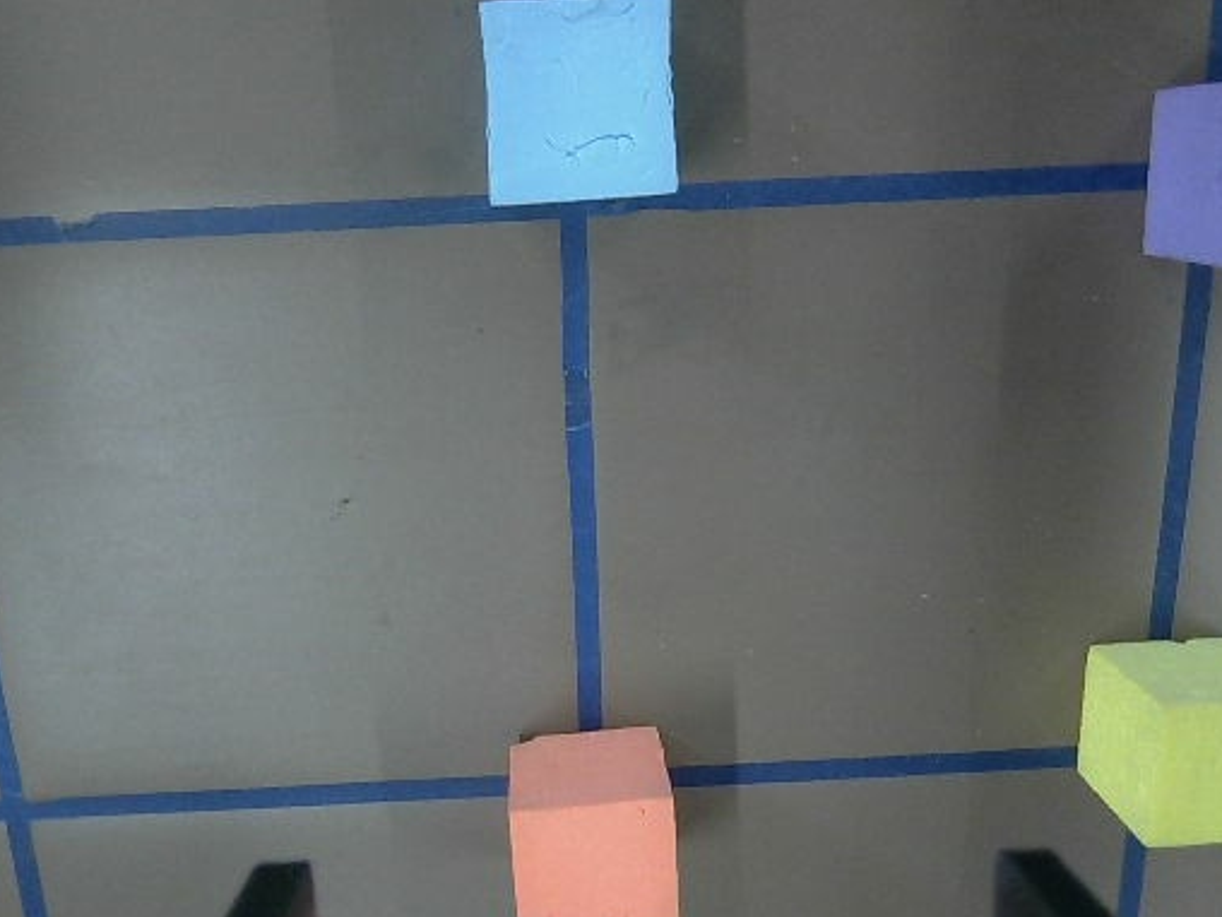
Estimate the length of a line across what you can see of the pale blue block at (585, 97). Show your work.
True size ≈ 5.6 cm
Endpoints: (489, 103), (670, 92)
Size in the image = √((670 - 489)² + (103 - 92)²) = 181 px
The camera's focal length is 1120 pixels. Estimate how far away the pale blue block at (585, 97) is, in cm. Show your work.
Distance = focal length × true size / size in the image = 1120 × 5.6 / 181 = 34.7 cm
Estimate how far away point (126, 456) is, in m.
0.43
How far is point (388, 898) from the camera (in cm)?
48.7
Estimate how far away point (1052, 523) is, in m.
0.45
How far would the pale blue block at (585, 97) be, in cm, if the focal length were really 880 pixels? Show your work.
Distance = focal length × true size / size in the image = 880 × 5.6 / 181 = 27.2 cm
